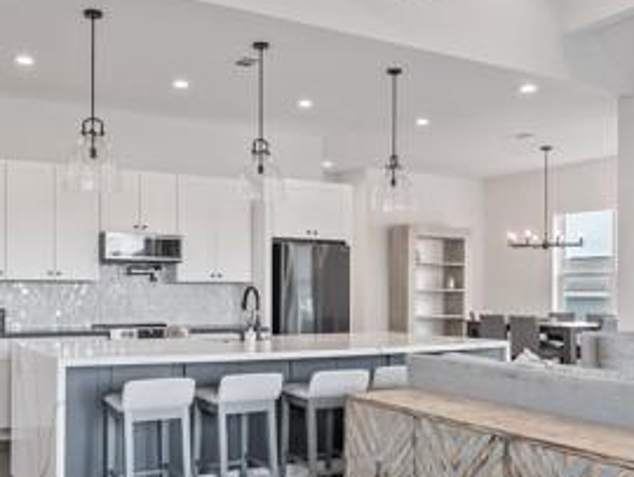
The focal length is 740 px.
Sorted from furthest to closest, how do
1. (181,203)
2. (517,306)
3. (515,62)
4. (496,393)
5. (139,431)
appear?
(517,306) → (181,203) → (515,62) → (139,431) → (496,393)

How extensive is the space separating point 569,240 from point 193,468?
7.32 metres

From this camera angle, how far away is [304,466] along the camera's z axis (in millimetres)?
4862

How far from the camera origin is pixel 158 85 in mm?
6106

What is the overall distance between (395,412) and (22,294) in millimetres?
4373

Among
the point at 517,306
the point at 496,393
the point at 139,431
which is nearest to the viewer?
the point at 496,393

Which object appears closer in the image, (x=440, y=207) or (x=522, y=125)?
(x=522, y=125)

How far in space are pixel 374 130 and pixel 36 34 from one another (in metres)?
3.79

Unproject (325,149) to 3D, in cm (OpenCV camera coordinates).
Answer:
(9, -100, 855)

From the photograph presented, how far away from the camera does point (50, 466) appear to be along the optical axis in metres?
3.76

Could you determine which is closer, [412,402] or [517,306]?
[412,402]

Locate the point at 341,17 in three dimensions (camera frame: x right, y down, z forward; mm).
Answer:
(151, -1388, 4801)

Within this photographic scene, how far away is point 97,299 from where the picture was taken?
6.79m

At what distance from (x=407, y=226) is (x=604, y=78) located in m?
4.05

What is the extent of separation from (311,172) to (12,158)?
121 inches

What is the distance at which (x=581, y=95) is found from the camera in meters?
6.49

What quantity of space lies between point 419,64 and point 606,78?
1734 mm

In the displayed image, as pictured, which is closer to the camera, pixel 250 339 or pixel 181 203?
pixel 250 339

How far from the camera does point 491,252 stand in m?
11.1

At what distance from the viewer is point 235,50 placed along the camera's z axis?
5223 millimetres

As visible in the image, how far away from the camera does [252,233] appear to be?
7.49m

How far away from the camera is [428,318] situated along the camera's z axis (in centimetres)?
1008

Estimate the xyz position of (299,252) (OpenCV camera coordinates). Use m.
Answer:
(-0.19, 0.16, 7.67)
